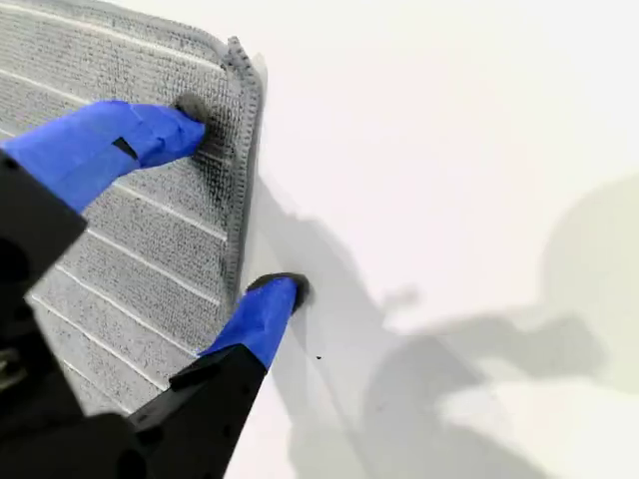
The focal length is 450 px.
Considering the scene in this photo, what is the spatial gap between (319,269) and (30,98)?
14.4 cm

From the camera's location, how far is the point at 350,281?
14.0cm

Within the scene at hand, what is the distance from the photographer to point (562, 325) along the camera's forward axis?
0.370ft

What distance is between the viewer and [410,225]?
12.6cm

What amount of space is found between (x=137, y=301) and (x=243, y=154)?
0.288 ft

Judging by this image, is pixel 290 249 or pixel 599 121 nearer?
pixel 599 121

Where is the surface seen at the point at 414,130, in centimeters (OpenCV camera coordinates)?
(2.4, -2.9, 12.1)

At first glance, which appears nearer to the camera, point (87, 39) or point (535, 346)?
point (535, 346)

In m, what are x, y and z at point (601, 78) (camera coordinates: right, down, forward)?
(0.060, -0.034, 0.097)

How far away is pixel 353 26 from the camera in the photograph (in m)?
0.119

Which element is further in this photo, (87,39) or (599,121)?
(87,39)

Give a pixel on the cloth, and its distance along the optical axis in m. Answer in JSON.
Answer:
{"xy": [131, 229], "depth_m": 0.181}

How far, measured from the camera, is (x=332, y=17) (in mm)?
120

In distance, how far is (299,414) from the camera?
167 mm

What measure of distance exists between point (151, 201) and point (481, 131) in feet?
0.396

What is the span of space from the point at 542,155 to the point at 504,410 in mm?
70

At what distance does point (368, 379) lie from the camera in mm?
146

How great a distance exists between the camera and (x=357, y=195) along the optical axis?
0.131 m
